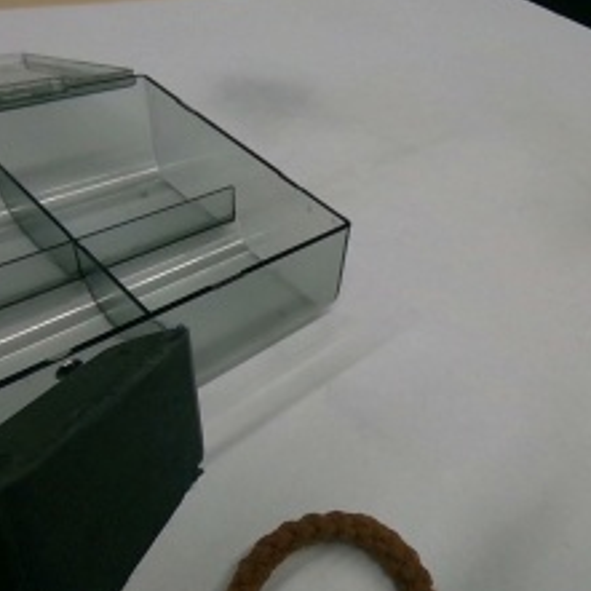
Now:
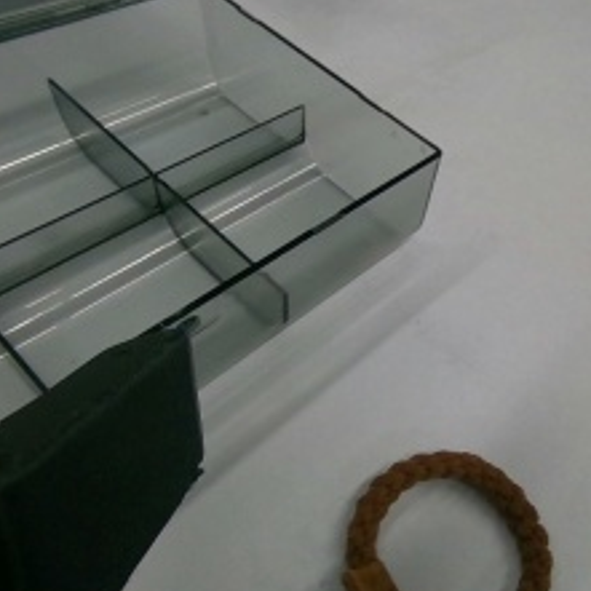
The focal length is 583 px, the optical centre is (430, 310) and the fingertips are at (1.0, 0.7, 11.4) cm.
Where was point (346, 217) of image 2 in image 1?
[250, 276]
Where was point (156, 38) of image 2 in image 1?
[104, 130]
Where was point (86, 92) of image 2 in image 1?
[29, 173]
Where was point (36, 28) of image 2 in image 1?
out of view
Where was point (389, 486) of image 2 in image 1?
[274, 546]
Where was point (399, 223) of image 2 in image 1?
[314, 292]
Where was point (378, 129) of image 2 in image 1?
[297, 206]
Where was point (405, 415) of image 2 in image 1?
[303, 479]
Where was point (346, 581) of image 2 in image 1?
out of view
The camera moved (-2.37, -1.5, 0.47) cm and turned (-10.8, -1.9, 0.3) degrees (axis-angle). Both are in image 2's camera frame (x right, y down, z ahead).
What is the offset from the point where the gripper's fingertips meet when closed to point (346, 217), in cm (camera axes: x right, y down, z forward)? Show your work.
Same point in image 1: (250, 276)
Lens distortion: small
Corrected for the turn = (250, 276) rotated by (10.8, 1.9, -0.3) degrees = (266, 165)
Shift in x = 266 - 346 = -80 px
Pixels from centre = 266 - 430 = -164 px
Depth = (focal length * move right - pixels from centre * move ahead) / shift = (583 * (-2.37) - (-164) * 0.47) / (-80) = (-1381.71 - (-77.08)) / (-80) = -1304.63 / (-80) = 16.3 cm
Right of the camera = (x - centre x) * depth / focal length = (346 - 430) * 16.3 / 583 = -2.3 cm
Down from the camera = (y - centre y) * depth / focal length = (217 - 310) * 16.3 / 583 = -2.6 cm
From the fingertips = (right, down, depth) - fingertips = (-2.3, -2.6, 16.3) - (1.0, 0.7, 11.4) = (-3.3, -3.3, 4.9) cm
Between the fingers? no
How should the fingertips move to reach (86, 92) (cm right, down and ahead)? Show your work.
Same point in image 1: (29, 173)
Lens distortion: small
Corrected for the turn = (29, 173) rotated by (10.8, 1.9, -0.3) degrees = (31, 57)
Shift in x = 31 - 86 = -55 px
Pixels from centre = 31 - 430 = -399 px
Depth = (focal length * move right - pixels from centre * move ahead) / shift = (583 * (-2.37) - (-399) * 0.47) / (-55) = (-1381.71 - (-187.53)) / (-55) = -1194.18 / (-55) = 21.7 cm
Right of the camera: about -13.0 cm
Down from the camera: about -8.2 cm
From the fingertips = (right, down, depth) - fingertips = (-13.0, -8.2, 21.7) - (1.0, 0.7, 11.4) = (-14.0, -8.9, 10.3) cm
Between the fingers? no
